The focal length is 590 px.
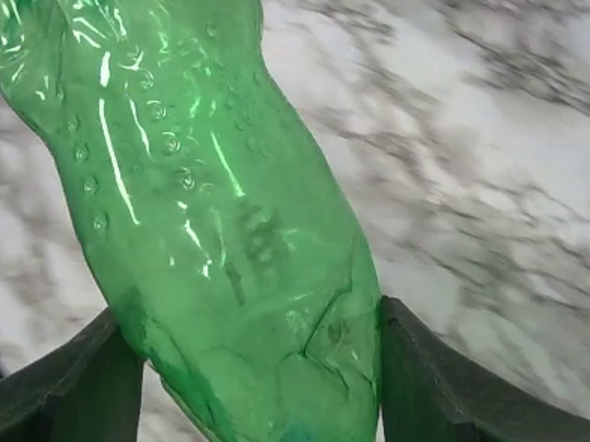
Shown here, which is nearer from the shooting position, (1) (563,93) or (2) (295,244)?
(2) (295,244)

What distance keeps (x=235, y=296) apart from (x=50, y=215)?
14.83 inches

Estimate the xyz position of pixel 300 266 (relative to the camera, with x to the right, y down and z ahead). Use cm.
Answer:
(0.1, 0.9, 11.3)

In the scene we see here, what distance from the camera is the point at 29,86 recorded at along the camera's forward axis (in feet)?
0.361

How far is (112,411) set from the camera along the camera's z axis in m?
0.104

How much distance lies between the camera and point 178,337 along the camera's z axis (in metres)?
0.109

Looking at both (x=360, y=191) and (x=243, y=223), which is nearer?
(x=243, y=223)

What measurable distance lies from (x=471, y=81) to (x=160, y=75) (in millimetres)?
239

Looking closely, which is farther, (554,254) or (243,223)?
(554,254)

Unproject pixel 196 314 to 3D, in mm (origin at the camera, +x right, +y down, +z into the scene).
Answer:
(-18, 17, 109)

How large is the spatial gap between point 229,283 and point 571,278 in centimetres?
21.6

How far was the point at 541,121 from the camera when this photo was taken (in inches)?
11.45

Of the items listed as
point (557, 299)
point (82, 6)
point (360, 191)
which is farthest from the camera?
point (360, 191)

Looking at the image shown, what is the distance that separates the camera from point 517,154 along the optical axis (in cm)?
29.4

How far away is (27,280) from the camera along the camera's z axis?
44.3 cm

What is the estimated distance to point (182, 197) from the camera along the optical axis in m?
0.108

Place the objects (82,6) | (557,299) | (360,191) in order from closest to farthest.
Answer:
(82,6)
(557,299)
(360,191)

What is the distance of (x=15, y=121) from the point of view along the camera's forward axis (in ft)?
1.583

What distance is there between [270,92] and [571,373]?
219 mm

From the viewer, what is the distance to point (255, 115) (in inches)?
4.46

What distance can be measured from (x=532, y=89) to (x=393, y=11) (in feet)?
0.306

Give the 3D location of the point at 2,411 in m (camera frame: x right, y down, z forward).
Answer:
(-0.040, 0.026, 0.079)

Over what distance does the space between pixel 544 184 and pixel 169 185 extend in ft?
0.750
